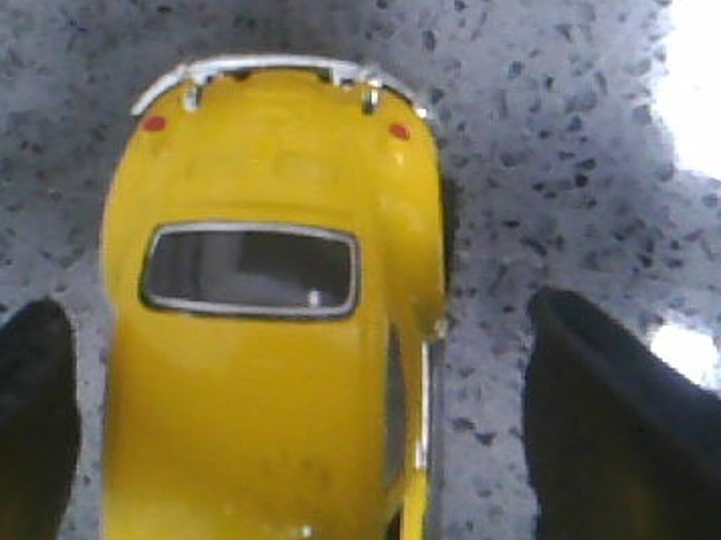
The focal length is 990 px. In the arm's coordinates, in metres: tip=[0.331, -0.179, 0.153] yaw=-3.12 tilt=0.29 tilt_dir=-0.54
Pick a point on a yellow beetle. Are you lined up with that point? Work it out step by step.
Yellow beetle: at (275, 215)
Where the gripper would land: (288, 417)
Offset right in the picture ≈ -0.002 m
Offset up in the picture ≈ 0.024 m
Picture right, in the arm's axes = (cos(yaw), sin(yaw)) = (cos(-3.12), sin(-3.12)) = (-1.000, -0.022)
Picture up, in the arm's axes = (-sin(yaw), cos(yaw)) = (0.022, -1.000)
Move = offset right · picture right + offset up · picture up = -0.002 · (-1.000, -0.022) + 0.024 · (0.022, -1.000) = (0.003, -0.024) m
New position = tip + move = (0.331, -0.179) + (0.003, -0.024) = (0.334, -0.203) m
Distance to move = √(0.003² + (-0.024)²) = 0.024 m
Lined up (within 0.02 m)? 0.024 ≥ 0.02, so no
